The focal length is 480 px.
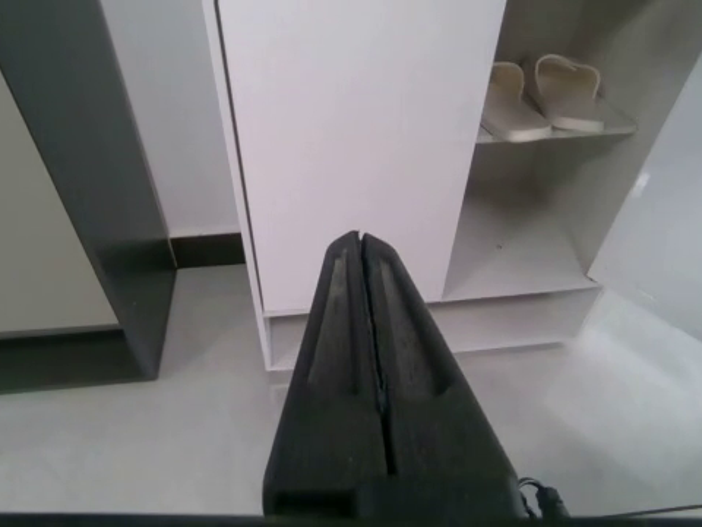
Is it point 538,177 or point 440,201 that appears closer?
point 440,201

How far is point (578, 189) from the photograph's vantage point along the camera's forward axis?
721mm

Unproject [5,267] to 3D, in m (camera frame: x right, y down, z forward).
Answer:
(-0.396, 0.004, 0.520)

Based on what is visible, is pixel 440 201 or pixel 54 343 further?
pixel 54 343

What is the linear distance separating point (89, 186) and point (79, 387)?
32.9cm

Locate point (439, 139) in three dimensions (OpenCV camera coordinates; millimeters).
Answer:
(88, -124, 489)

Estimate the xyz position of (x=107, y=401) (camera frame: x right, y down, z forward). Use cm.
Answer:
(-35.9, 20.4, 67.5)

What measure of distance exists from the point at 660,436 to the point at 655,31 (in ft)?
1.744

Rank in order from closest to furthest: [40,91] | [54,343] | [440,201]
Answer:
[40,91] → [440,201] → [54,343]

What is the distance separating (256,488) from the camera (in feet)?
1.991

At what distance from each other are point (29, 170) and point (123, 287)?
7.90 inches

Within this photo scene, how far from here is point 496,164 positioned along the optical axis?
0.826 meters

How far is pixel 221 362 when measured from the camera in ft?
2.418

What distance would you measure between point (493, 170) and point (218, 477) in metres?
0.645

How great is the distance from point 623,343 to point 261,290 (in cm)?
59.9

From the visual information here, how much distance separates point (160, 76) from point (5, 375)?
19.10 inches

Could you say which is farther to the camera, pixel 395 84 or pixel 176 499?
pixel 176 499

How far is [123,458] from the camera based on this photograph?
2.041 feet

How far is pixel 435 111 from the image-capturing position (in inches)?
18.46

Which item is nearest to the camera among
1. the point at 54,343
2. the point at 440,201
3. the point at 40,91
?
the point at 40,91

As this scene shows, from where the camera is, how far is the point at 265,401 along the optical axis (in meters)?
0.692

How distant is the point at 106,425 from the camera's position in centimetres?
65.2

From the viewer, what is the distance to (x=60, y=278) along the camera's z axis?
54.3 centimetres
